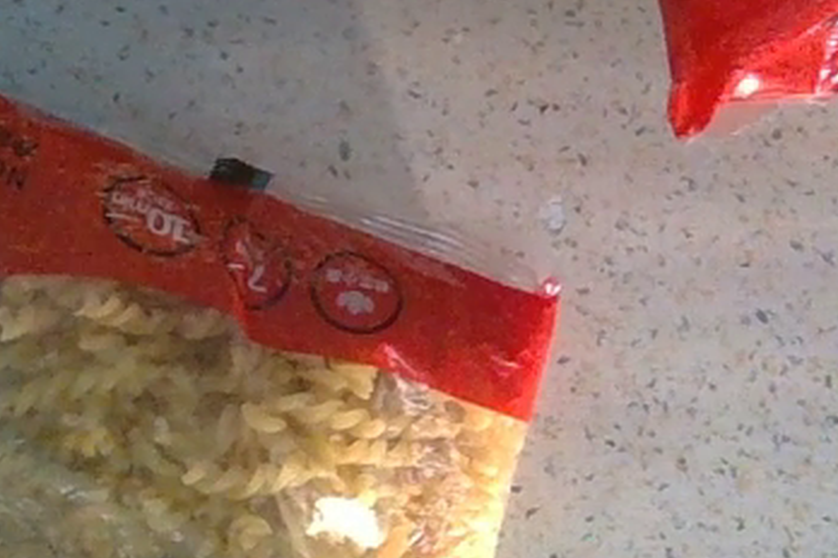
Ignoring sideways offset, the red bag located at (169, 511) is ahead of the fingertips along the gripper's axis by 7 cm.
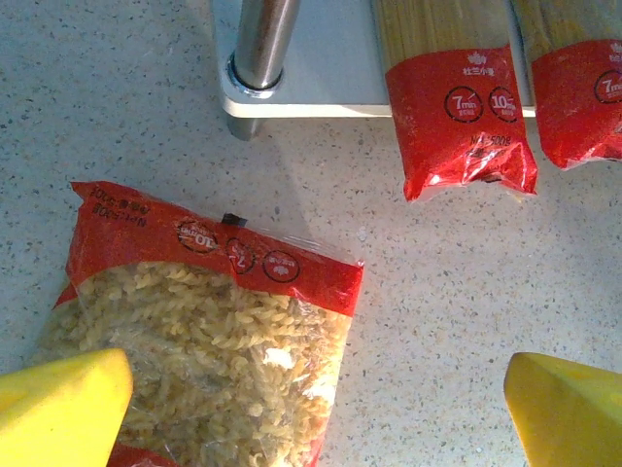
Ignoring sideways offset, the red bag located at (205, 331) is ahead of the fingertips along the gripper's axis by 8 cm.
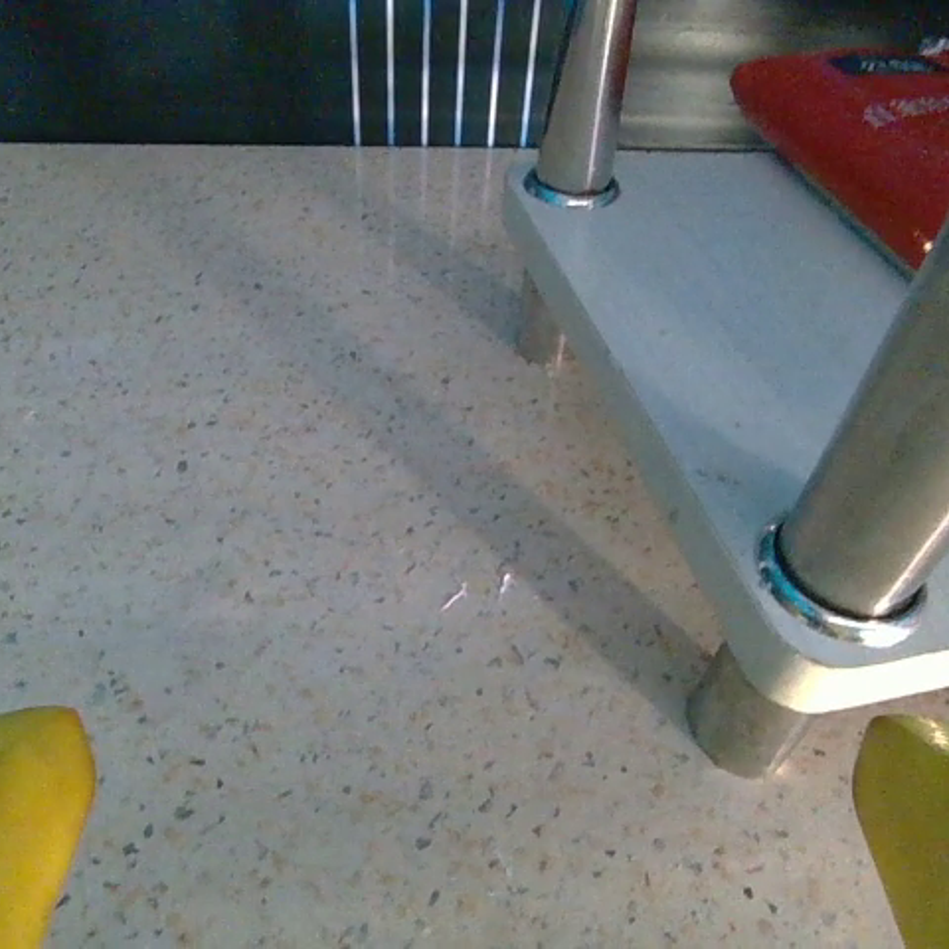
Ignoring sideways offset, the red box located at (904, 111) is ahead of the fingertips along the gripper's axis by 20 cm.
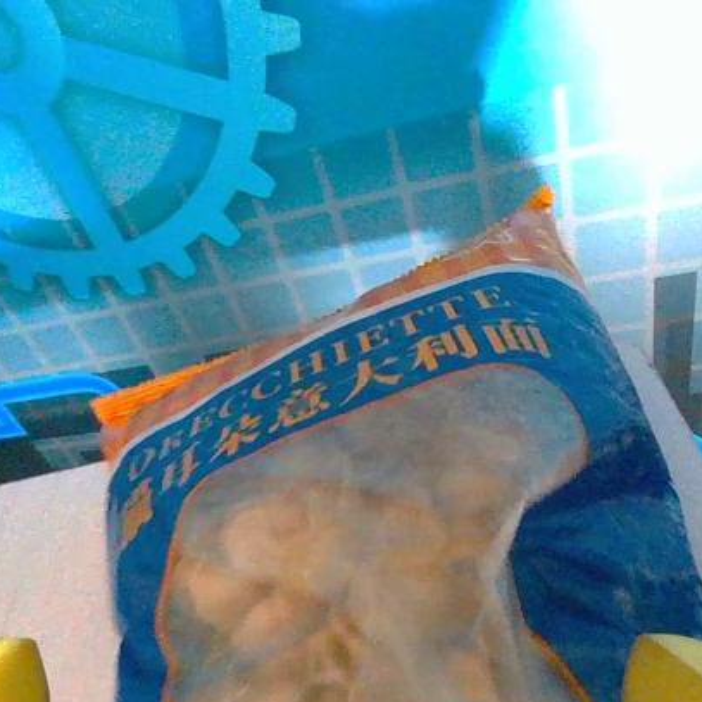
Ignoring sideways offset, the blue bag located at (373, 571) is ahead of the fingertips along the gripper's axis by 5 cm.
